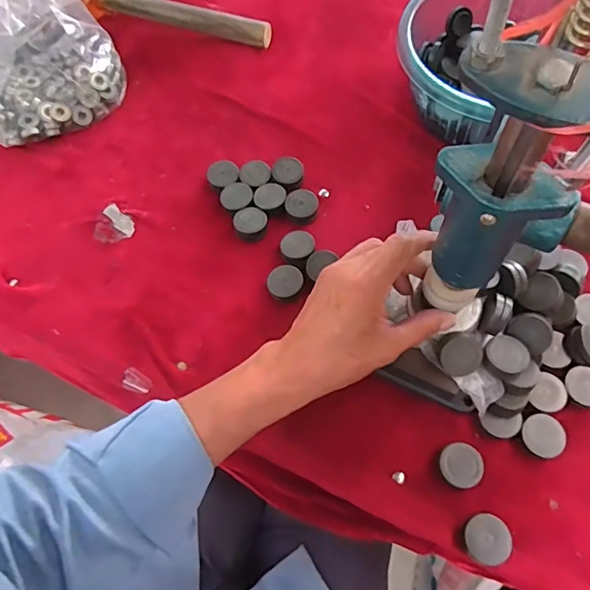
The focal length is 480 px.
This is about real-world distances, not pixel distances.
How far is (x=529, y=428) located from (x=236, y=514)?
0.921 feet

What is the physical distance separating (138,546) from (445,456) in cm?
23.0

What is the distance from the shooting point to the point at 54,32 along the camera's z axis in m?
0.481

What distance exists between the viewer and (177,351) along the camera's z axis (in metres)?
0.440

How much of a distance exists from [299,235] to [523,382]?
236mm

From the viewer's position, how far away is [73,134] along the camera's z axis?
546 mm

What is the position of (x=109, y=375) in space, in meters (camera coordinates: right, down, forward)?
(-0.165, 0.071, 0.430)

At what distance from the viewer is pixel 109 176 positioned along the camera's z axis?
51.1 cm

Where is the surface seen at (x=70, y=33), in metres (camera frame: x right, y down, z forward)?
(-0.234, -0.274, 0.496)

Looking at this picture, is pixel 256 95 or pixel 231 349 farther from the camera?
pixel 256 95

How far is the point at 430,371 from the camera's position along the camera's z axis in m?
0.386

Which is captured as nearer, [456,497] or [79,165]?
[456,497]

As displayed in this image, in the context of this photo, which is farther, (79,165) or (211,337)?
(79,165)

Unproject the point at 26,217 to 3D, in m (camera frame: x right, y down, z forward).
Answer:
(-0.282, -0.082, 0.505)

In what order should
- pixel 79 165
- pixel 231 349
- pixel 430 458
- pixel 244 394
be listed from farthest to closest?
pixel 79 165 > pixel 231 349 > pixel 430 458 > pixel 244 394

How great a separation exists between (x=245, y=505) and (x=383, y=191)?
1.132 feet

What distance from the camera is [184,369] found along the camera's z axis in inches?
17.09

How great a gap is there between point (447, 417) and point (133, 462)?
243 millimetres

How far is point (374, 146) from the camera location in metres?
0.519

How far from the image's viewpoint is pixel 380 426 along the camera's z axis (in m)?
0.400

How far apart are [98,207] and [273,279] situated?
0.702 ft

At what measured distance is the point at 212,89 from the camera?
0.552m

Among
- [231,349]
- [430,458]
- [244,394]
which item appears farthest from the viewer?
[231,349]
